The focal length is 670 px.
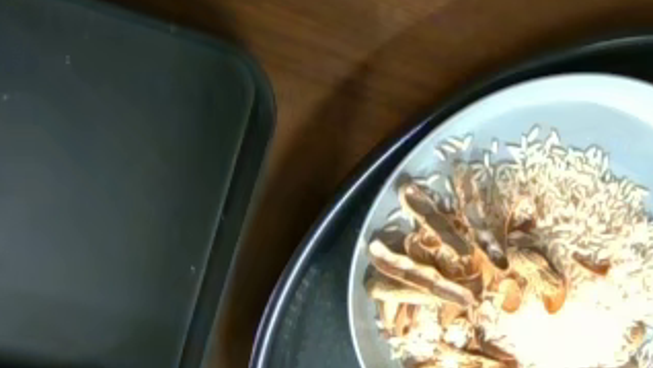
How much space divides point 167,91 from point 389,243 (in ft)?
0.347

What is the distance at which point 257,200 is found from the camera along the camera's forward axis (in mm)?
284

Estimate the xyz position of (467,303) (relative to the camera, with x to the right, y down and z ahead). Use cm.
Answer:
(6.0, 5.0, 27.5)

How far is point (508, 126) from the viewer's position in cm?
26.8

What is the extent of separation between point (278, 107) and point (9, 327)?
0.143 meters

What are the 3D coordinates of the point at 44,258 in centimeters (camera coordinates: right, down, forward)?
(-11.1, 3.0, 28.7)

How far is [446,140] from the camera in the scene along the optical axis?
0.881 ft

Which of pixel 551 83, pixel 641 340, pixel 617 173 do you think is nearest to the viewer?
pixel 551 83

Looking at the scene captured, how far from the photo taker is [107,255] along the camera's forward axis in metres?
0.288

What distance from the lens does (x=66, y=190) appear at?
28.0cm

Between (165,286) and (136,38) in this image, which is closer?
(136,38)

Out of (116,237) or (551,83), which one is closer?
(551,83)

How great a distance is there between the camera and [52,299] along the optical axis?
29.3cm

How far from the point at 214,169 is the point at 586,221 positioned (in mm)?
155

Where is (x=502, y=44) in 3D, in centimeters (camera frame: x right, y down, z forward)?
(7.3, -5.8, 26.7)

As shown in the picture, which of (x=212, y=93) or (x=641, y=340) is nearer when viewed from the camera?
(x=212, y=93)

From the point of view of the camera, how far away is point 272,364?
290 mm

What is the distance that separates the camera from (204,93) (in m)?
0.270

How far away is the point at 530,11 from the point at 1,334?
0.254 m

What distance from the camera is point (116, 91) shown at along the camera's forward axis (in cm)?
26.9

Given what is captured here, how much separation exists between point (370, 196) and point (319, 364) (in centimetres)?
8.6

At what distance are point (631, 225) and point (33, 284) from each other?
25.2 centimetres

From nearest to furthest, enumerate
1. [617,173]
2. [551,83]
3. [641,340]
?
[551,83] → [617,173] → [641,340]
